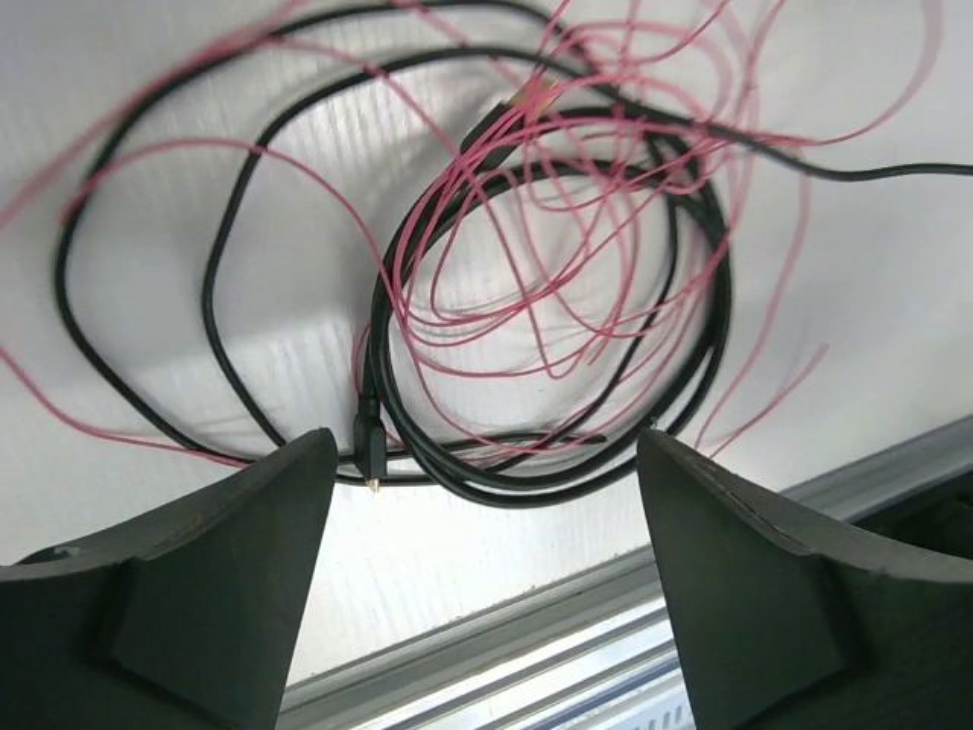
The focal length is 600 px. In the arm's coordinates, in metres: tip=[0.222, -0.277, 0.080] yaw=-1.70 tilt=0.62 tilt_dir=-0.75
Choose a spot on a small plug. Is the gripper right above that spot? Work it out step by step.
Small plug: at (370, 429)
Where the gripper would land: (398, 370)
Offset right in the picture ≈ -0.010 m
Offset up in the picture ≈ -0.021 m
Picture right, in the arm's axes = (cos(yaw), sin(yaw)) = (cos(-1.70), sin(-1.70)) = (-0.129, -0.992)
Picture up, in the arm's axes = (-sin(yaw), cos(yaw)) = (0.992, -0.129)
Move = offset right * picture right + offset up * picture up = -0.010 * (-0.129, -0.992) + (-0.021) * (0.992, -0.129) = (-0.020, 0.013) m
Target = tip + move = (0.222, -0.277) + (-0.020, 0.013) = (0.202, -0.264) m
Distance to move = sqrt((-0.020)^2 + 0.013^2) = 0.024 m
Lined up (within 0.02 m)? 0.024 >= 0.02, so no
